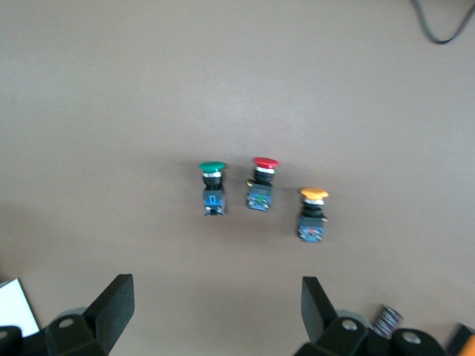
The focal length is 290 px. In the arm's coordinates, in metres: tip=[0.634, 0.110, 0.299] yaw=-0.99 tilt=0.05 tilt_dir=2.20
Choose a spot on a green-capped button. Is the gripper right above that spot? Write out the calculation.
Green-capped button: pixel (208, 167)
Where the gripper would land: (239, 193)
Error right in the image ~ -0.044 m
Error up in the image ~ 0.047 m
Image right, in the arm's axes = (cos(yaw), sin(yaw)) = (cos(-0.99), sin(-0.99)) = (0.549, -0.836)
Image up, in the arm's axes = (-sin(yaw), cos(yaw)) = (0.836, 0.549)
Move = error right * image right + error up * image up = -0.044 * (0.549, -0.836) + 0.047 * (0.836, 0.549) = (0.015, 0.063) m
Target = tip + move = (0.634, 0.110) + (0.015, 0.063) = (0.649, 0.173) m
Length of the move = sqrt(0.015**2 + 0.063**2) = 0.065 m
Lined up (within 0.02 m)? 0.065 >= 0.02, so no
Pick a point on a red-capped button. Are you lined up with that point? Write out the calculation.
Red-capped button: pixel (263, 162)
Where the gripper would land: (239, 193)
Error right in the image ~ 0.037 m
Error up in the image ~ 0.052 m
Image right, in the arm's axes = (cos(yaw), sin(yaw)) = (cos(-0.99), sin(-0.99)) = (0.549, -0.836)
Image up, in the arm's axes = (-sin(yaw), cos(yaw)) = (0.836, 0.549)
Move = error right * image right + error up * image up = 0.037 * (0.549, -0.836) + 0.052 * (0.836, 0.549) = (0.064, -0.002) m
Target = tip + move = (0.634, 0.110) + (0.064, -0.002) = (0.698, 0.108) m
Length of the move = sqrt(0.064**2 + (-0.002)**2) = 0.064 m
Lined up (within 0.02 m)? 0.064 >= 0.02, so no
